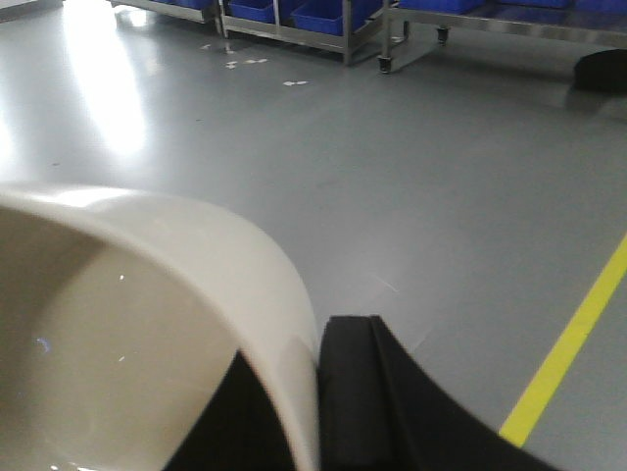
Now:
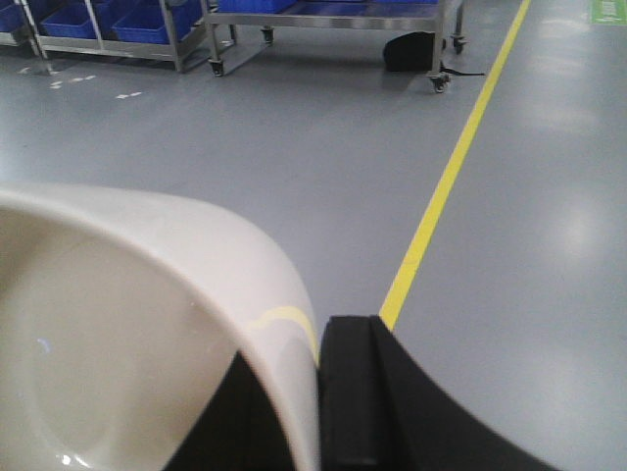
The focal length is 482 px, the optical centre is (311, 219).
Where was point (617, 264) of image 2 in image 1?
out of view
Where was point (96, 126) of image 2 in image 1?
[260, 110]
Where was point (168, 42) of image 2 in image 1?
[341, 33]
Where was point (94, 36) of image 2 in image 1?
[273, 21]
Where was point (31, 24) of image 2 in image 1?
[220, 3]
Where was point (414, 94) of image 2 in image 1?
[607, 120]
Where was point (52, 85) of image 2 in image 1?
[227, 64]
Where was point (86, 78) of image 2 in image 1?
[259, 60]
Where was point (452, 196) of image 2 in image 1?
out of view
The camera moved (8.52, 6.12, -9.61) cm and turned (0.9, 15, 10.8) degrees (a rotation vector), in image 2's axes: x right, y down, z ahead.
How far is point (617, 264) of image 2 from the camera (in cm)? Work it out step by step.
Match in image 1: out of view, so can't triangulate
Depth by eye ≈ 151.0 cm
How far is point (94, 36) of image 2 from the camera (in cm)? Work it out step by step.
Match in image 1: (273, 21)
Lens distortion: small
Corrected for the turn = (273, 21) rotated by (-0.9, -15, -10.8) degrees = (102, 40)
Disparity in x = 102 − 94 = 8 px, too small to triangulate
Depth by eye ≈ 339.0 cm
